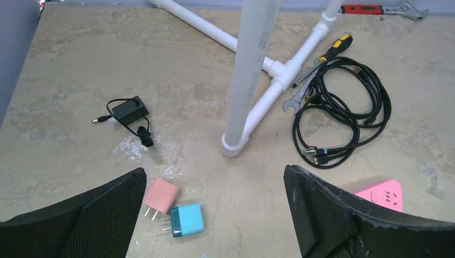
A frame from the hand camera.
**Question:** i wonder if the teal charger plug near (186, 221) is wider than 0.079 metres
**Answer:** no

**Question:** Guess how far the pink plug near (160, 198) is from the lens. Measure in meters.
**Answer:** about 0.335 metres

